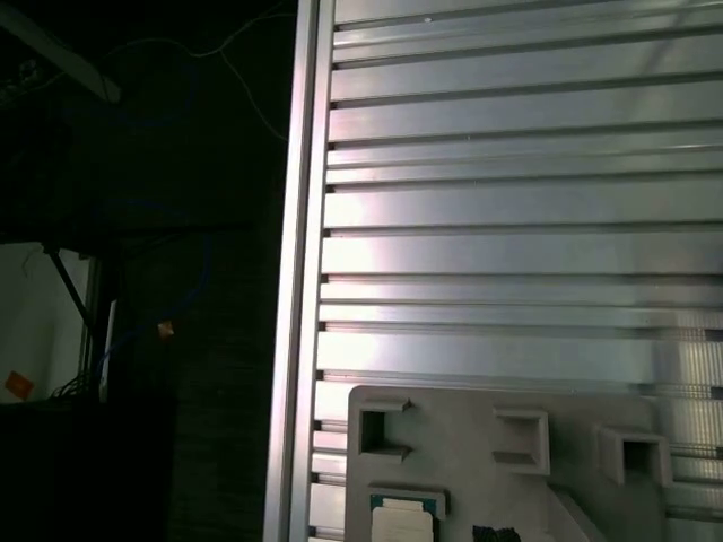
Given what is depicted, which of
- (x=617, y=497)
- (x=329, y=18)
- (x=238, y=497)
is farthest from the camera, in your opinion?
(x=238, y=497)

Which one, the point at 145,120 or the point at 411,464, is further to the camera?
the point at 145,120

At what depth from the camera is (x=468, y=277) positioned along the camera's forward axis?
1.130 ft

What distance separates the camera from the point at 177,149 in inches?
52.09

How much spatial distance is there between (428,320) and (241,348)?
0.971m

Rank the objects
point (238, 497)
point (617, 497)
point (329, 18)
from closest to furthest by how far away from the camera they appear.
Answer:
point (617, 497), point (329, 18), point (238, 497)

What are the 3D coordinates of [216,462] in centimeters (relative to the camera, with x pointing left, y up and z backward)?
(39.7, -50.0, -119.6)

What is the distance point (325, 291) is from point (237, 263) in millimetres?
951

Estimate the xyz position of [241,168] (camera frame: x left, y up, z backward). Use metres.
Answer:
(0.355, 0.315, -1.296)

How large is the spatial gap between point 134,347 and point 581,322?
4.051ft

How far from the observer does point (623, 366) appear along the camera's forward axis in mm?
326

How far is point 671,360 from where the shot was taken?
0.320 m

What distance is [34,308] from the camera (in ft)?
4.017

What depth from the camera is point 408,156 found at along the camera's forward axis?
356 millimetres

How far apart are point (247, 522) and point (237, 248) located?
736 millimetres

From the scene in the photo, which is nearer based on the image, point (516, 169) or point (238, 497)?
point (516, 169)

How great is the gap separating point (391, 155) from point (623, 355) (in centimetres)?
23.2

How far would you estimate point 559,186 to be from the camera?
342 millimetres

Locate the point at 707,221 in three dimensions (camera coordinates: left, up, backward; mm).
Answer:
(-254, 41, -325)

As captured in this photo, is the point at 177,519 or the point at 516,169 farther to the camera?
the point at 177,519

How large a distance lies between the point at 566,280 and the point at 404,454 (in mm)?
178

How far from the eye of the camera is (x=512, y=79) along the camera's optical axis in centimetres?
35.0

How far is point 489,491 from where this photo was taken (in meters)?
0.327
